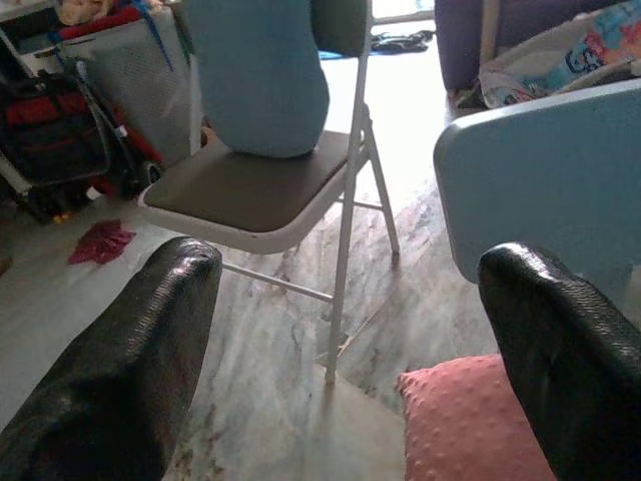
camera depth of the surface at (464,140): 13.8 inches
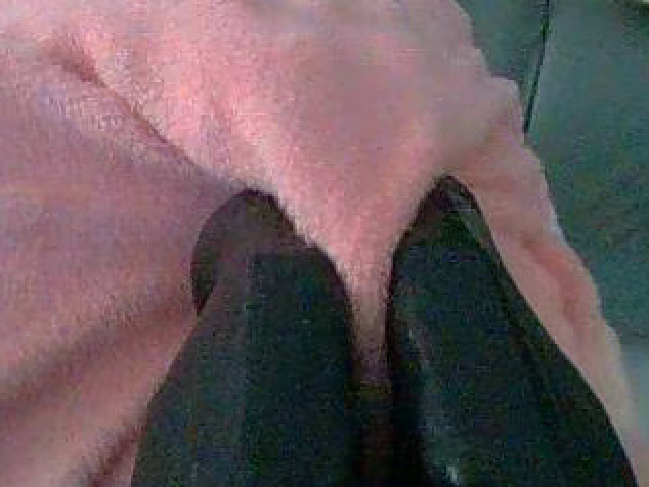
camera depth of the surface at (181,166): 4.0 inches
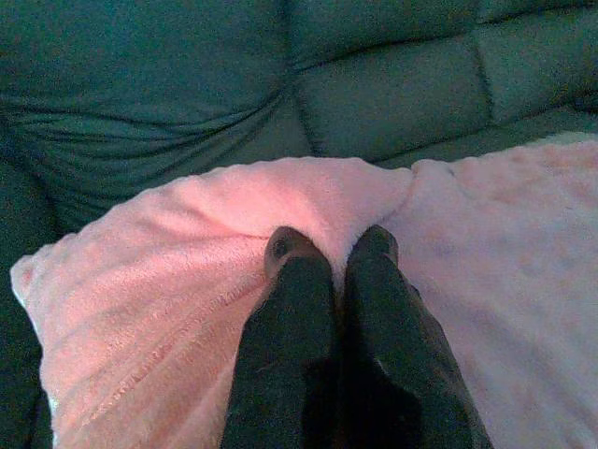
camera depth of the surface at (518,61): 38.0 inches
